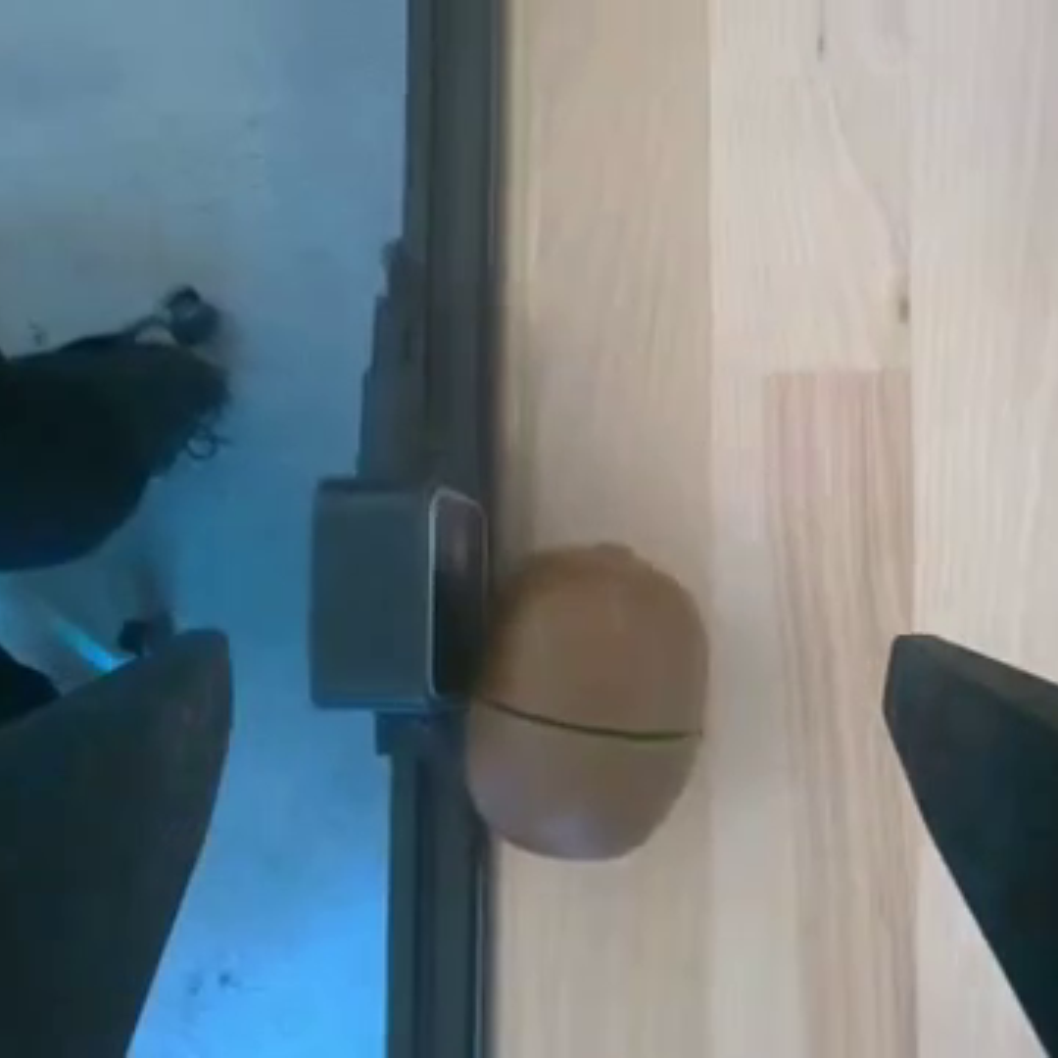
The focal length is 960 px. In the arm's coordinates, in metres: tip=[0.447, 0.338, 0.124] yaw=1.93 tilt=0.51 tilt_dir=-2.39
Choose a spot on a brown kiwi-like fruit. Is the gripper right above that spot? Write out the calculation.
Brown kiwi-like fruit: at (595, 665)
Going straight down, the gripper lands at: (628, 670)
Gap right in the image: about -0.006 m
Gap up in the image: about 0.000 m
Image right, in the arm's axes = (cos(yaw), sin(yaw)) = (cos(1.93), sin(1.93)) = (-0.352, 0.936)
Image up, in the arm's axes = (-sin(yaw), cos(yaw)) = (-0.936, -0.352)
Move = gap right * image right + gap up * image up = -0.006 * (-0.352, 0.936) + 0.000 * (-0.936, -0.352) = (0.002, -0.006) m
Target = tip + move = (0.447, 0.338) + (0.002, -0.006) = (0.449, 0.332) m
Distance to move = sqrt(0.002^2 + (-0.006)^2) = 0.006 m
Lined up (within 0.02 m)? 0.006 < 0.02, so yes
